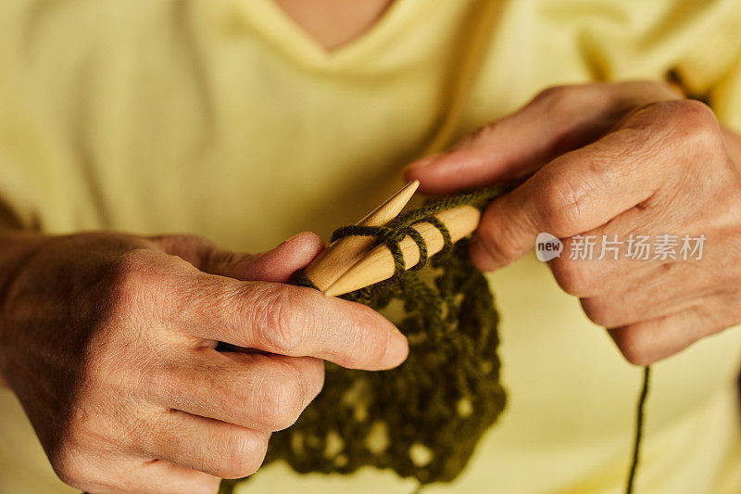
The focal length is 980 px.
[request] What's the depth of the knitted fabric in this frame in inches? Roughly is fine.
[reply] 13
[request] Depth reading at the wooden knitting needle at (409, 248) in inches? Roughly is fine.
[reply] 10
